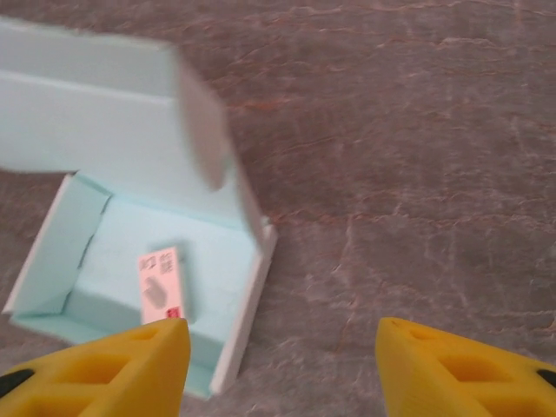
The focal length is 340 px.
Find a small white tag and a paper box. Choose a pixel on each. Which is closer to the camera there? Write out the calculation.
Small white tag: pixel (159, 267), depth ≈ 23.8 cm
Paper box: pixel (70, 82), depth ≈ 12.5 cm
Compare the depths: 12.5 < 23.8
Answer: paper box
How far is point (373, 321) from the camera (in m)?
0.224
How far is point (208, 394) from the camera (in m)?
0.189
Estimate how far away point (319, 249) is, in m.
0.242
